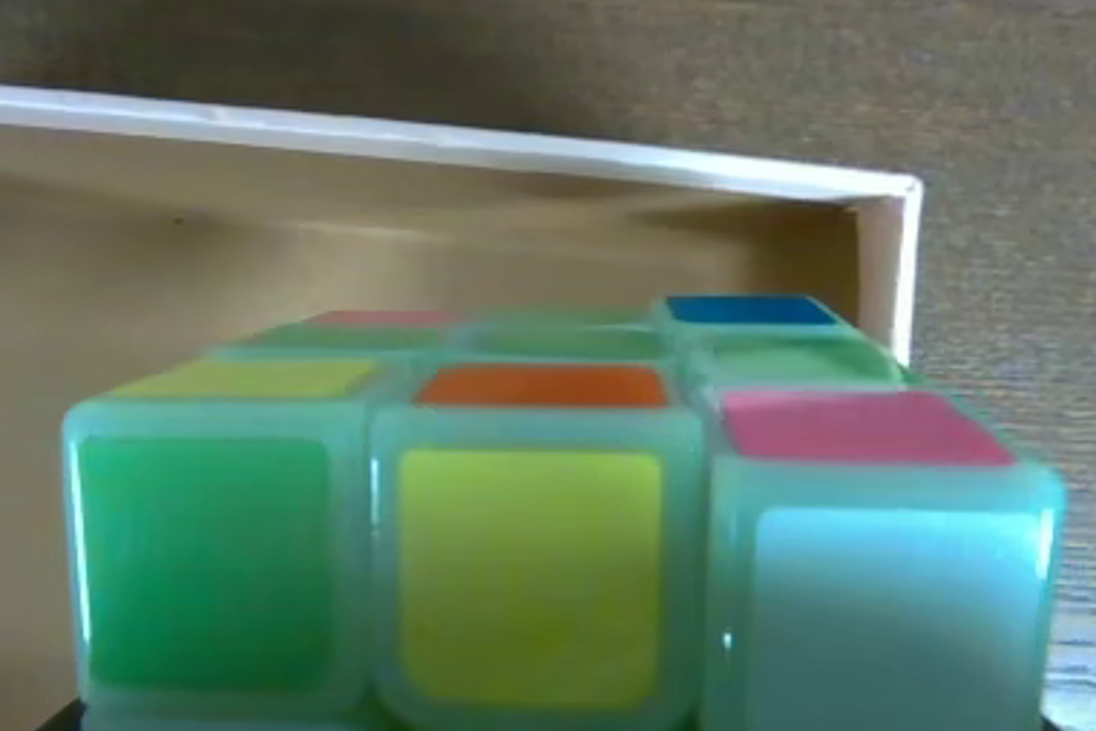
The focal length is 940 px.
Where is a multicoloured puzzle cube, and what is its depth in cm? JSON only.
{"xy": [533, 556], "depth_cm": 5.9}
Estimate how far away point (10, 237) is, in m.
0.208
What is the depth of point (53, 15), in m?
0.212
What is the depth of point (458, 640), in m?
0.060
